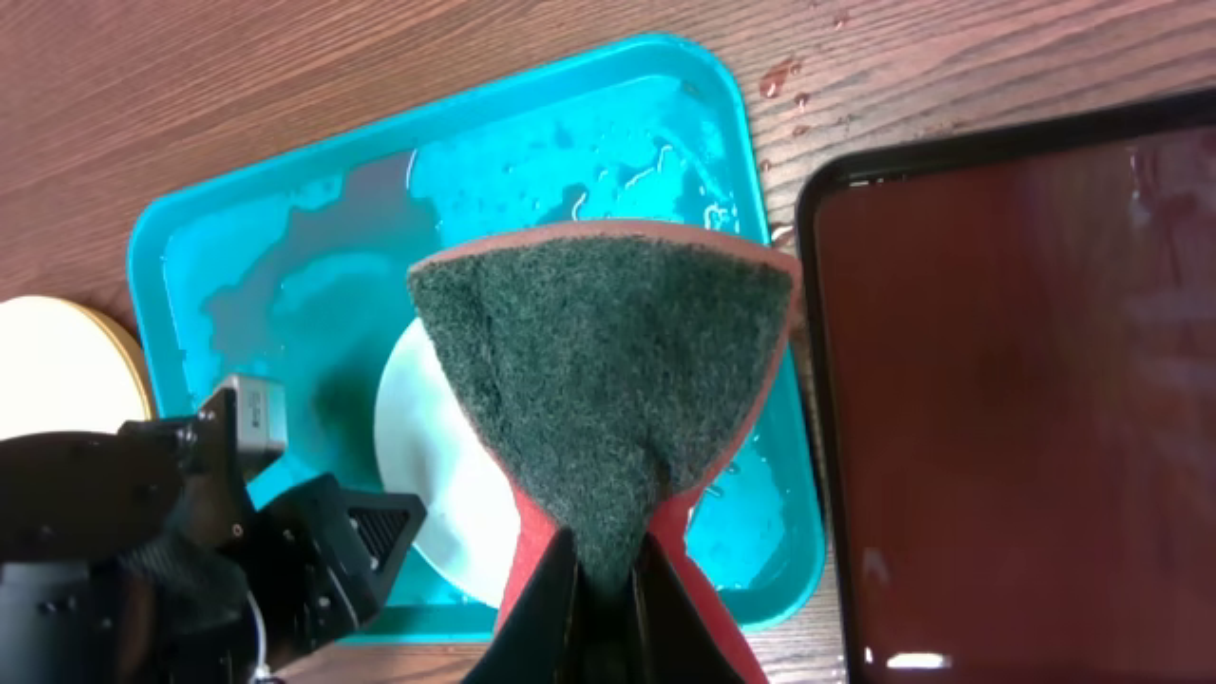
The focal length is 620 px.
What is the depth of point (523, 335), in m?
0.088
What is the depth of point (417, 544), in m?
0.374
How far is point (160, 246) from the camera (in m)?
0.418
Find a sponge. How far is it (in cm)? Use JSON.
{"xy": [605, 323], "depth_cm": 8.6}
